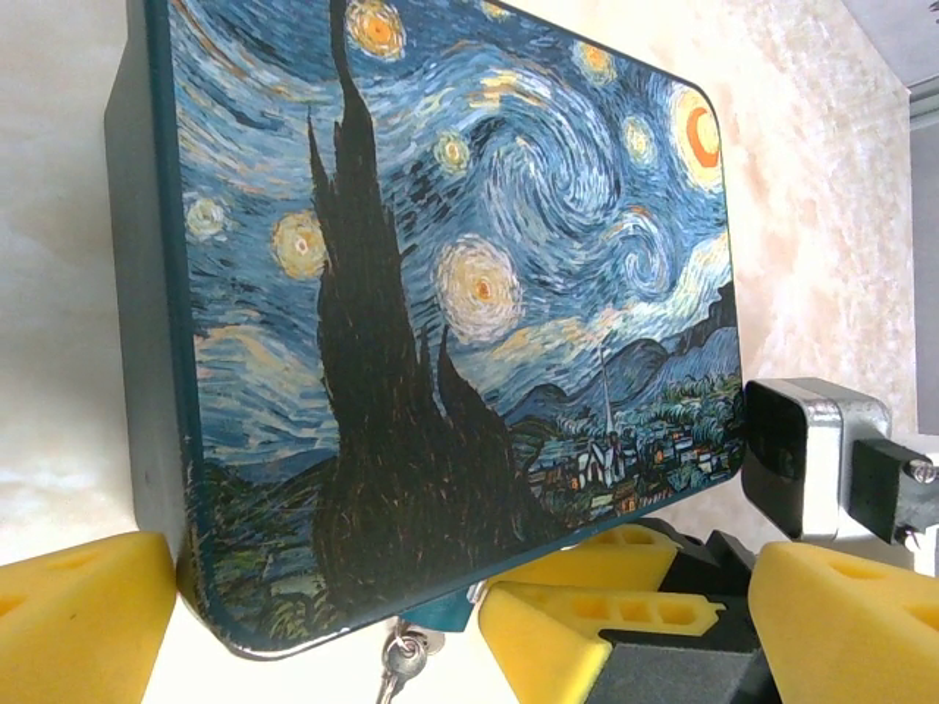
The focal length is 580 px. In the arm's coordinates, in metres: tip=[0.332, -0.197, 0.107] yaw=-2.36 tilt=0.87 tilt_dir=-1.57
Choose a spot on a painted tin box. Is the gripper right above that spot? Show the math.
Painted tin box: pixel (421, 255)
Spot straight below the gripper: (396, 547)
Offset right in the image: about 0.003 m
Offset up in the image: about 0.057 m
Image right, in the arm's axes = (cos(yaw), sin(yaw)) = (cos(-2.36), sin(-2.36)) = (-0.710, -0.704)
Image up, in the arm's axes = (-sin(yaw), cos(yaw)) = (0.704, -0.710)
Move = offset right * image right + offset up * image up = 0.003 * (-0.710, -0.704) + 0.057 * (0.704, -0.710) = (0.038, -0.043) m
New position = tip + move = (0.332, -0.197) + (0.038, -0.043) = (0.370, -0.240) m
Distance to move = sqrt(0.038^2 + (-0.043)^2) = 0.057 m
Lined up (within 0.02 m)? 0.057 >= 0.02, so no
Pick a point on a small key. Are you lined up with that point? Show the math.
Small key: pixel (405, 651)
Spot straight below the gripper: (396, 547)
Offset right in the image: about 0.053 m
Offset up in the image: about -0.051 m
Image right, in the arm's axes = (cos(yaw), sin(yaw)) = (cos(-2.36), sin(-2.36)) = (-0.710, -0.704)
Image up, in the arm's axes = (-sin(yaw), cos(yaw)) = (0.704, -0.710)
Move = offset right * image right + offset up * image up = 0.053 * (-0.710, -0.704) + (-0.051) * (0.704, -0.710) = (-0.074, -0.001) m
New position = tip + move = (0.332, -0.197) + (-0.074, -0.001) = (0.258, -0.198) m
Distance to move = sqrt((-0.074)^2 + (-0.001)^2) = 0.074 m
Lined up (within 0.02 m)? 0.074 >= 0.02, so no
